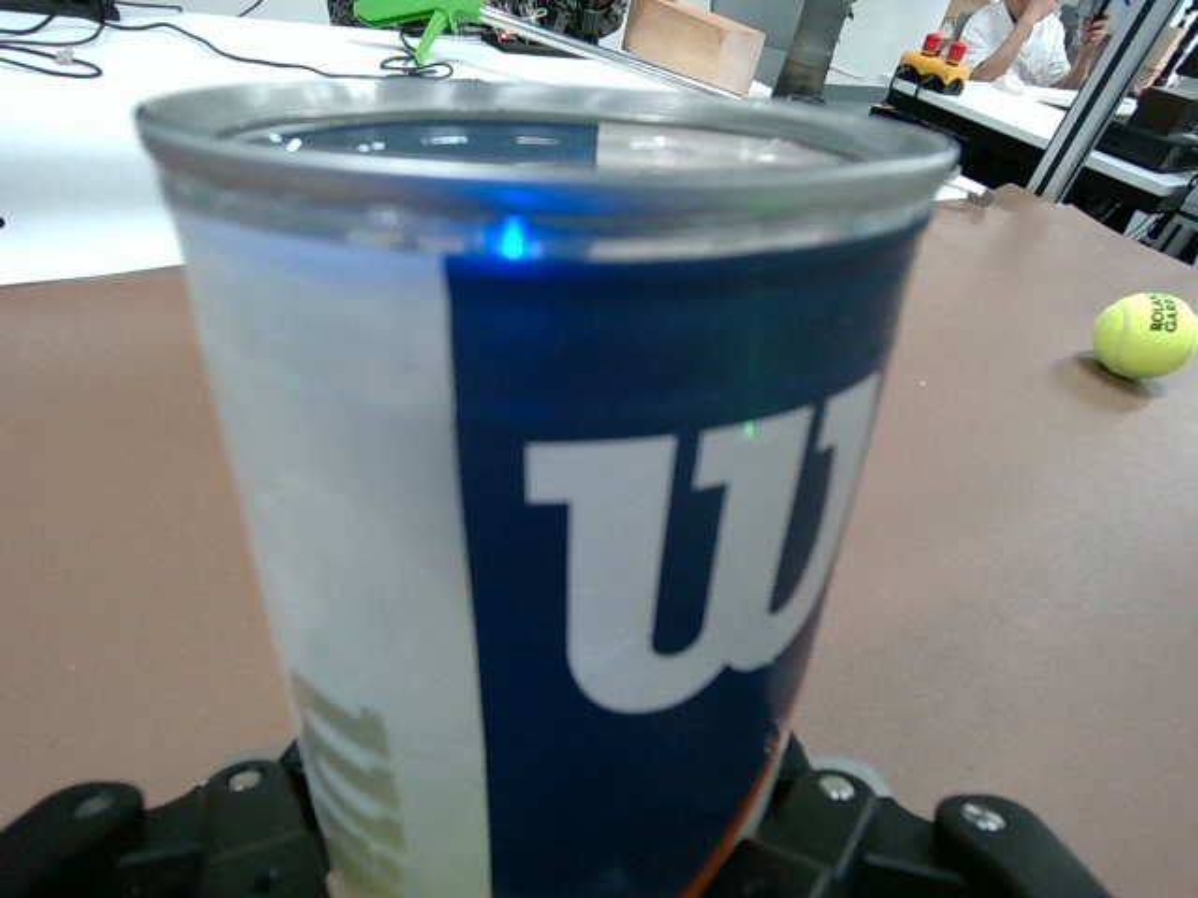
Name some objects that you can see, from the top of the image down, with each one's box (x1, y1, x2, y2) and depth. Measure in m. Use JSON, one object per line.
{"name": "wooden block", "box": [623, 0, 766, 95], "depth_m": 1.130}
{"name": "yellow tennis ball", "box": [1093, 292, 1198, 380], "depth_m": 0.547}

